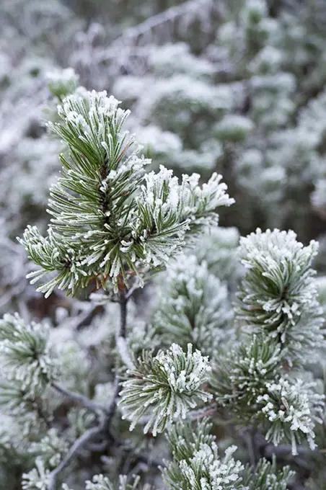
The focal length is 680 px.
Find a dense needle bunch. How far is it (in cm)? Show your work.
Pixel: (112, 202)
Edge pixels: (116, 100), (116, 289)
Apparent span = 289 - 100 = 189 px
True span ≈ 15.0 cm
Depth = focal length · true span / apparent span = 680 · 15.0 / 189 = 54.0 cm
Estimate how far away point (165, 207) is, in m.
0.531
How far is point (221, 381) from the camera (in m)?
0.636
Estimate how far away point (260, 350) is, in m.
0.607
